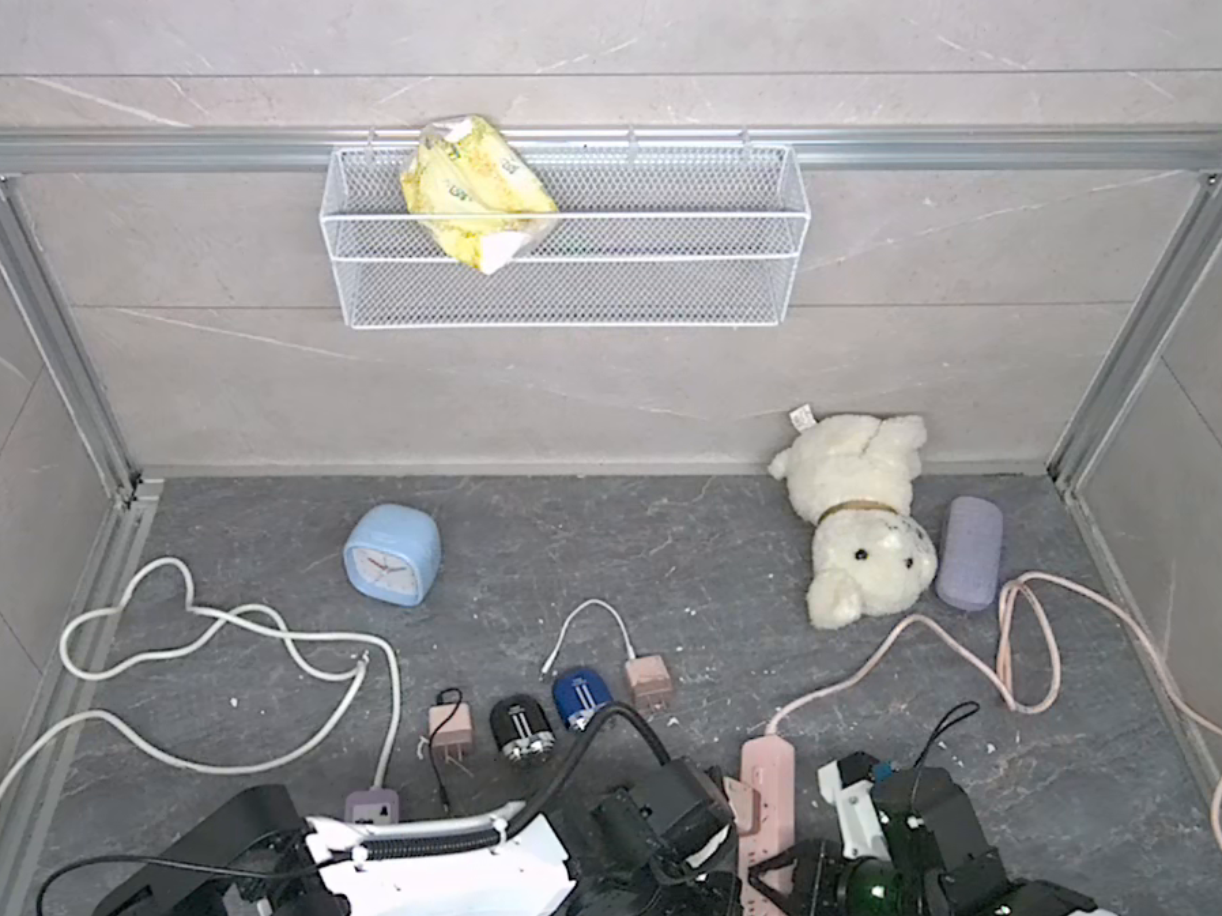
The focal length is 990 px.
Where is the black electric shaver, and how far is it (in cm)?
(523, 731), 96.5 cm
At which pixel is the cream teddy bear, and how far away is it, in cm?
(871, 550), 105.1 cm
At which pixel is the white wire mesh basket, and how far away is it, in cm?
(700, 230), 91.9 cm
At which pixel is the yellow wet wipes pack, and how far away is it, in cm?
(466, 177), 88.2 cm
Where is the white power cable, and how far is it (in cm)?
(295, 640), 106.4 cm
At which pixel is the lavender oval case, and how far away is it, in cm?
(970, 573), 109.6 cm
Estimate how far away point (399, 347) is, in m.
1.129
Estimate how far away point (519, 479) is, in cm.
122.6
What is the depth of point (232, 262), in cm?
104.0
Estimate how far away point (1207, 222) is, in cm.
97.9
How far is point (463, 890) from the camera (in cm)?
53.8
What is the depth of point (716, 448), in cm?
124.9
